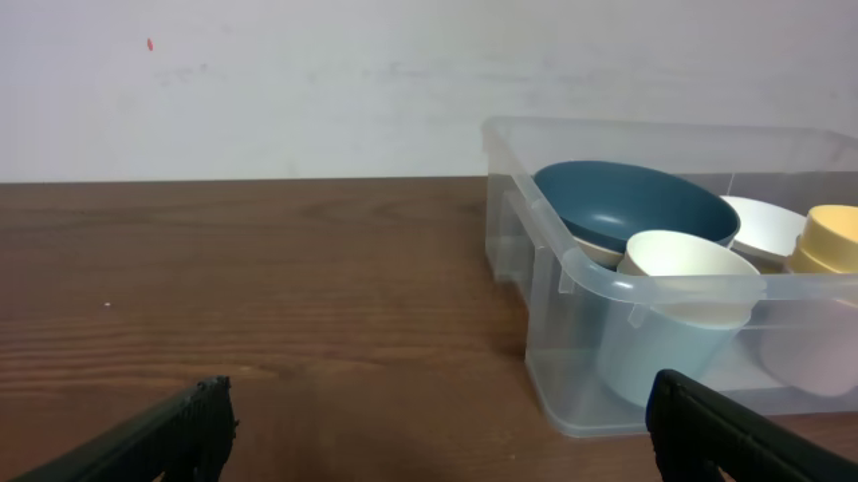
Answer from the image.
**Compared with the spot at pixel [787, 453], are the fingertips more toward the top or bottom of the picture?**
top

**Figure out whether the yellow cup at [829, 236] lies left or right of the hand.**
right

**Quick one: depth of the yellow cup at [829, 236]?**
approx. 26.8 centimeters

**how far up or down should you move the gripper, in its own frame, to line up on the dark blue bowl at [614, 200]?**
down 8.4 centimeters

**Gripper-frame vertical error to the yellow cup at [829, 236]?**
down 4.3 centimeters

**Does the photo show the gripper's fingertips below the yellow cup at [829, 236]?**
yes

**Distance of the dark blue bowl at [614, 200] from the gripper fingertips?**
approx. 39.9 centimeters

